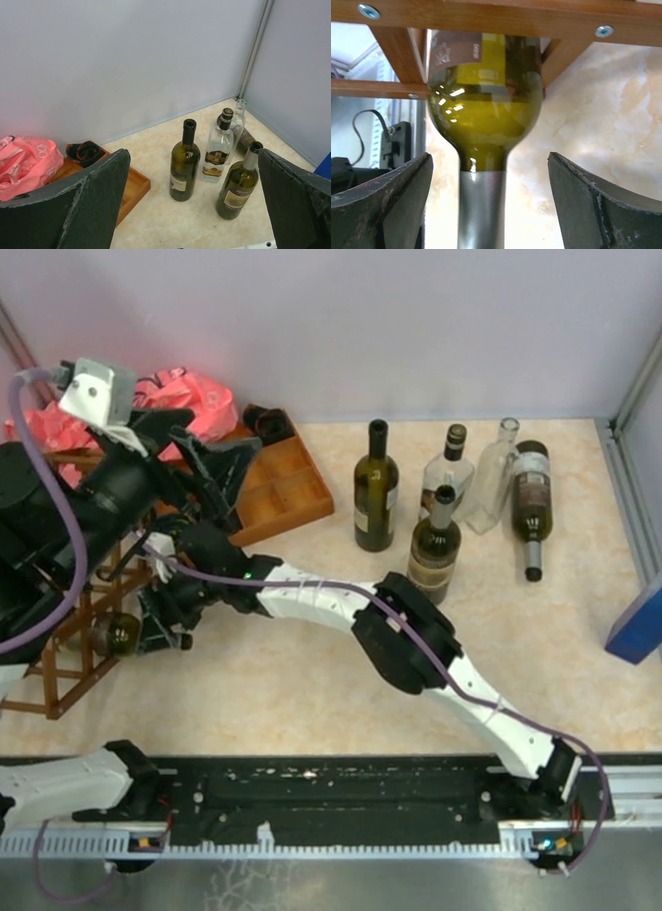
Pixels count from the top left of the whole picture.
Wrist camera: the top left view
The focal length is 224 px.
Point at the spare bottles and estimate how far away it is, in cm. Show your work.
Location: (184, 160)
Endpoints: (171, 159), (199, 161)
Span in the image = √((199 - 171)² + (161 - 159)²) = 28 px
Real span ≈ 7.0 cm
Depth = focal length · real span / span in the image = 224 · 7.0 / 28 = 56.0 cm
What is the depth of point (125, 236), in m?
0.58
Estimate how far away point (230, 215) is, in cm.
62.4
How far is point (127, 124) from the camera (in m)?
0.83
